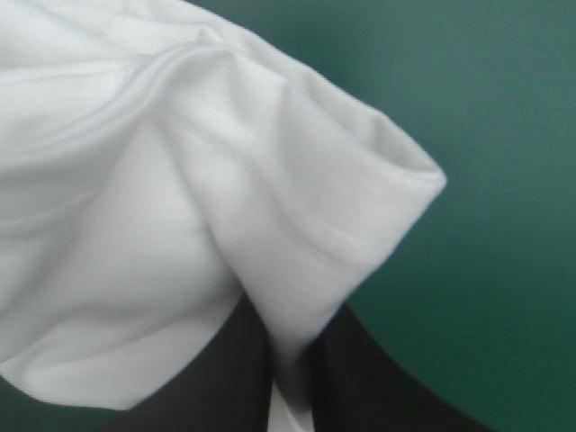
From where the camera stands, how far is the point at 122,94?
0.383 feet

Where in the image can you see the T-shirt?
(270, 233)

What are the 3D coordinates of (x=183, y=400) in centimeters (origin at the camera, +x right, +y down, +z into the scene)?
(-1.5, 3.0, 6.7)

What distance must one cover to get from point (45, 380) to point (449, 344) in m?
0.141

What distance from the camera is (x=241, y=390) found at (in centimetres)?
7.0

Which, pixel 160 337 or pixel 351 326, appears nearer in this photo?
pixel 351 326

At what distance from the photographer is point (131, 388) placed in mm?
139

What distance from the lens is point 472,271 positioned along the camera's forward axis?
16.2 centimetres

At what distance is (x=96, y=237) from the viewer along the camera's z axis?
0.128m

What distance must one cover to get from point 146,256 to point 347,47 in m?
0.088

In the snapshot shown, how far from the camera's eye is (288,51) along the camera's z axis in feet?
0.462

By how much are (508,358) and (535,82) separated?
10.4cm

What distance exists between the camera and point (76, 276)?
128 mm

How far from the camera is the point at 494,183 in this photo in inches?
5.97

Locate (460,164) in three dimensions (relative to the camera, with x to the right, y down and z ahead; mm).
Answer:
(58, -10, 150)

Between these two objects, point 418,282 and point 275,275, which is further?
point 418,282

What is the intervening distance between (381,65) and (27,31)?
0.102m

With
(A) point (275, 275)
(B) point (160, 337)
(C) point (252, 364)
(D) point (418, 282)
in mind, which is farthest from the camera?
(D) point (418, 282)
